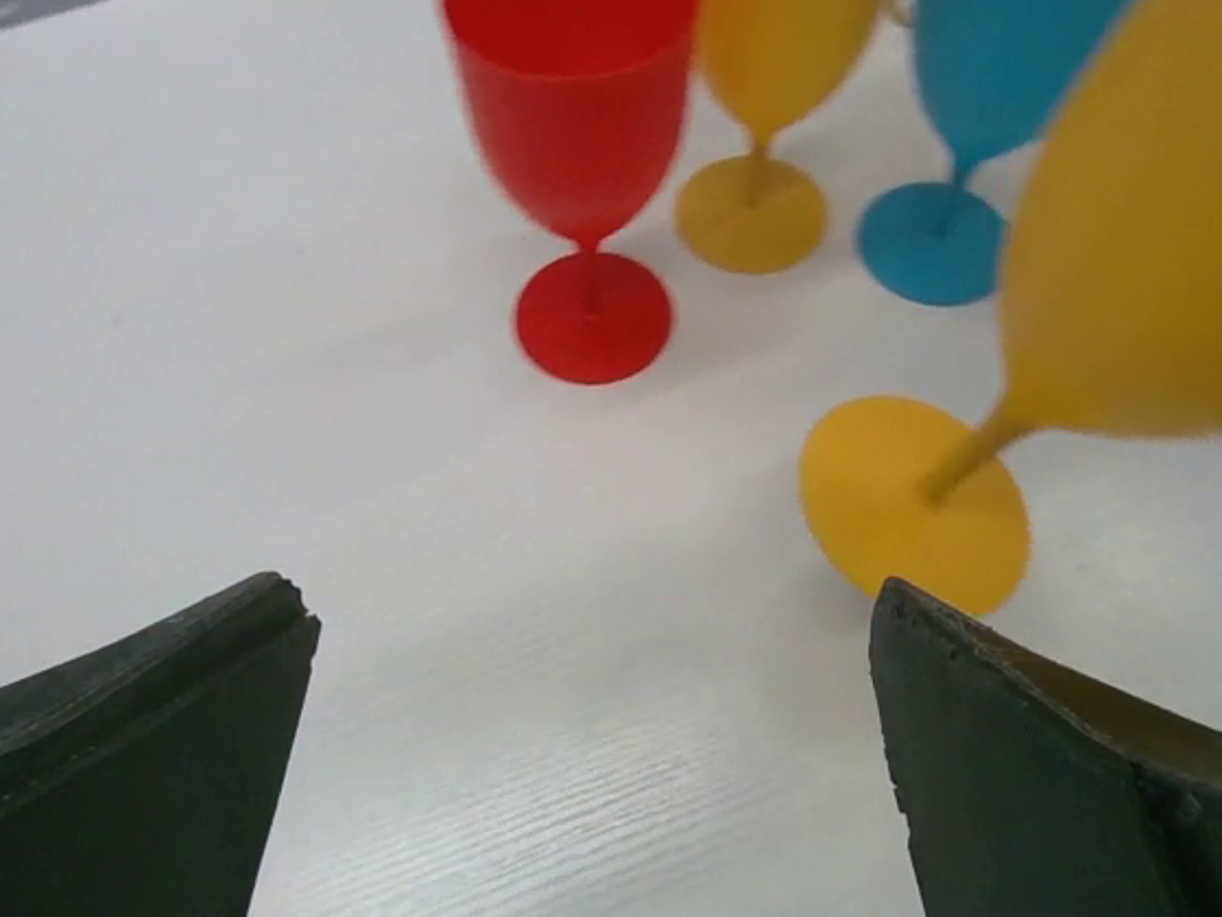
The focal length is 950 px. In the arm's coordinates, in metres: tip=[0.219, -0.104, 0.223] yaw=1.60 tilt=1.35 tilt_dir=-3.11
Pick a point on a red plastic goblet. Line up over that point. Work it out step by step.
Red plastic goblet: at (566, 16)
Spot straight below the gripper: (629, 798)
Error right in the image ~ -0.017 m
Error up in the image ~ 0.242 m
Image right, in the arm's axes = (cos(yaw), sin(yaw)) = (cos(1.60), sin(1.60)) = (-0.029, 1.000)
Image up, in the arm's axes = (-sin(yaw), cos(yaw)) = (-1.000, -0.029)
Move = error right * image right + error up * image up = -0.017 * (-0.029, 1.000) + 0.242 * (-1.000, -0.029) = (-0.242, -0.024) m
Target = tip + move = (0.219, -0.104) + (-0.242, -0.024) = (-0.023, -0.128) m
Distance to move = sqrt((-0.242)**2 + (-0.024)**2) = 0.243 m
Lined up already (within 0.02 m)? 0.243 >= 0.02, so no
